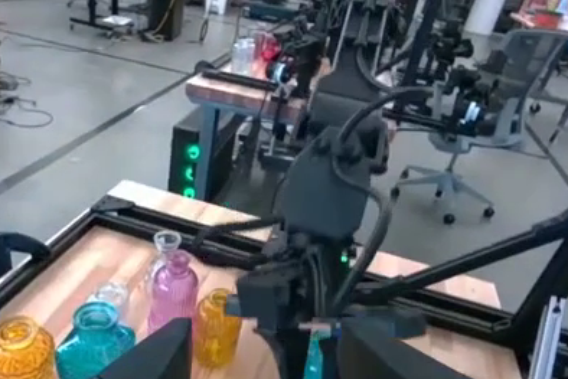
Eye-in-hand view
**Which direction in the camera image, left or right, would you advise sending the gripper so it ends up farther from the teal vase located at (100, 340)?**
right

**If the camera image were accidentally flipped horizontally once, which side of the gripper would the teal vase located at (100, 340) be on, left or right?**
right

